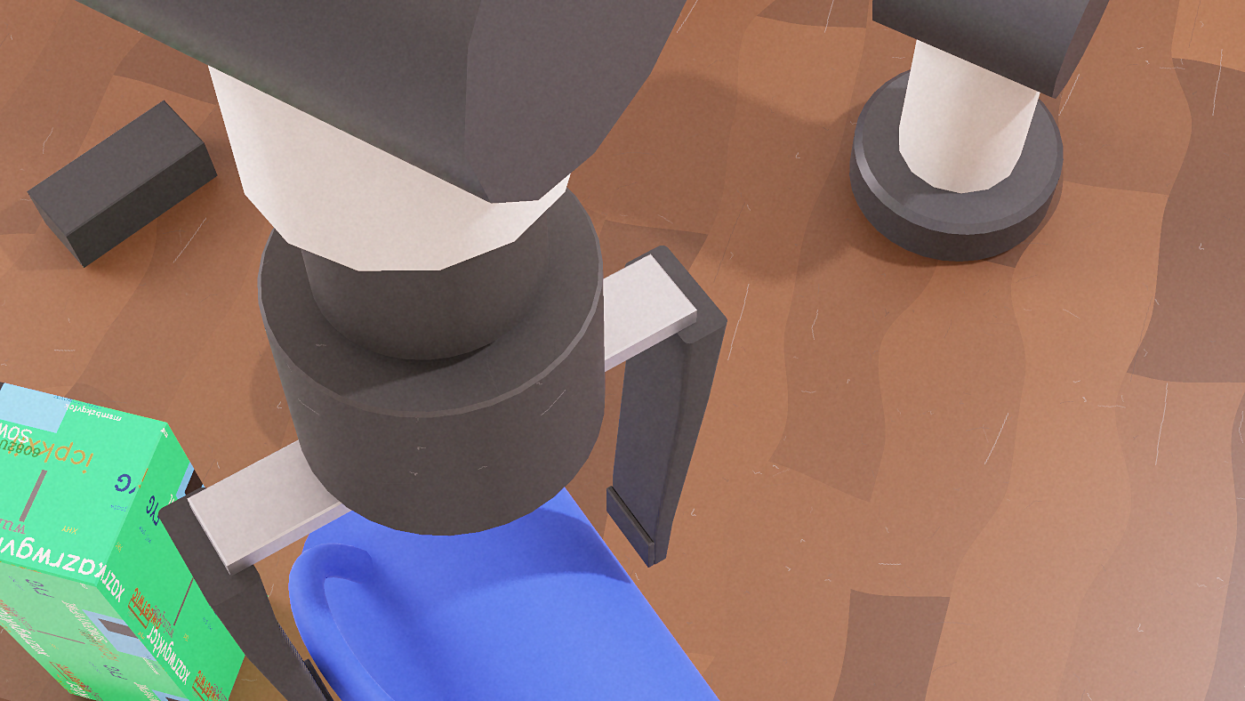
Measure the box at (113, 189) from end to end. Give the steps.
Actual size ~ 9.1 cm
Opposite edges: (53, 231), (195, 133)
Size in pixels = sqrt((195 - 53)**2 + (231 - 133)**2) = 173 px
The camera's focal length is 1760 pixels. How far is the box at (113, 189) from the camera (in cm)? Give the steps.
Distance from the camera = focal length * actual size / size in pixels = 1760 * 9.1 / 173 = 92.6 cm
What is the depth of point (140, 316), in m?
0.932
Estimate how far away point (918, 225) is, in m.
0.911
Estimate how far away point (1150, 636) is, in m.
0.837
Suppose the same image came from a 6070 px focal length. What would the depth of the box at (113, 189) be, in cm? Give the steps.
Distance from the camera = focal length * actual size / size in pixels = 6070 * 9.1 / 173 = 319.3 cm
